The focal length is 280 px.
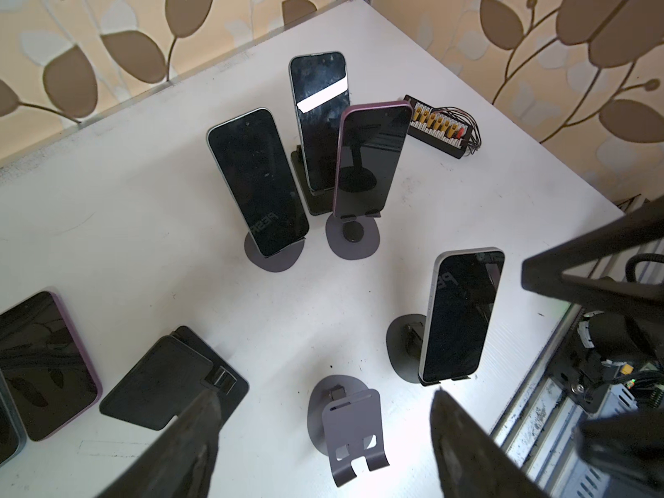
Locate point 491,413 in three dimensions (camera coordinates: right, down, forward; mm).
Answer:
(205, 198, 362)

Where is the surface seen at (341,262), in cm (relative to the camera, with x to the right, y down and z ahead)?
(1.4, 1.9, 40.9)

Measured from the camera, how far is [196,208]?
16.13 inches

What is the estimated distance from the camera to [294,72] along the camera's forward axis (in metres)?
0.319

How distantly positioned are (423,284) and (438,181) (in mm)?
182

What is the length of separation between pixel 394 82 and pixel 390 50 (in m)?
0.091

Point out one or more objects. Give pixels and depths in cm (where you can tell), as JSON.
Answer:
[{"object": "dark phone", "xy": [259, 180], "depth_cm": 30.0}, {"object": "grey round-based stand", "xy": [273, 262]}, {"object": "dark-based stand", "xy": [403, 345], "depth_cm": 37.6}, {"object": "white table", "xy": [109, 241], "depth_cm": 37.5}, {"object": "silver-edged phone", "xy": [461, 314], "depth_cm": 28.6}, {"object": "reflective phone", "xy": [318, 117], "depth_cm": 34.6}]

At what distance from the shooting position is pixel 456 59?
648mm

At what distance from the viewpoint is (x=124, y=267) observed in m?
0.366

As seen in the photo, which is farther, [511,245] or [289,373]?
[511,245]

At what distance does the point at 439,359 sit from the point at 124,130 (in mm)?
554

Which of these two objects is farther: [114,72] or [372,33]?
[372,33]

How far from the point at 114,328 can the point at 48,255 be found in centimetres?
13.6

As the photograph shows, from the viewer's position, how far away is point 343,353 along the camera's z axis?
1.195 feet

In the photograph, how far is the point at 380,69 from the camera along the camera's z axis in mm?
573

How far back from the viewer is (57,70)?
39.1 cm

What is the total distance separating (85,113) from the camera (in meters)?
0.449

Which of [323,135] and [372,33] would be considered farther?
[372,33]
